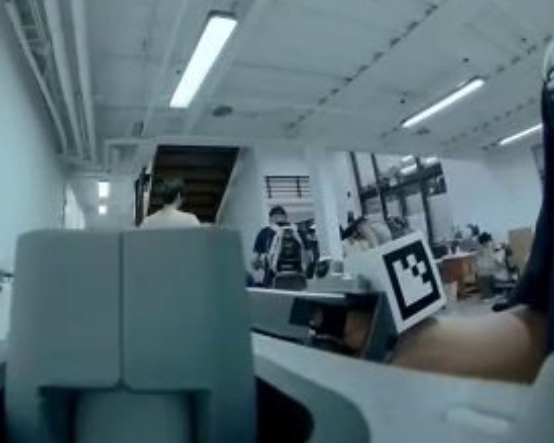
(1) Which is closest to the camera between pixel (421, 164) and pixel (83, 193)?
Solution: Pixel (83, 193)
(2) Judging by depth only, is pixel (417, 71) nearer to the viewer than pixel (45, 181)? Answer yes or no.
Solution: No
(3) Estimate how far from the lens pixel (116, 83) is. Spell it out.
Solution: Eight feet
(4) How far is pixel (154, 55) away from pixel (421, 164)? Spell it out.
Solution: Fourteen feet
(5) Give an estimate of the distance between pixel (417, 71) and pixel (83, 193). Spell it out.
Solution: Fourteen feet
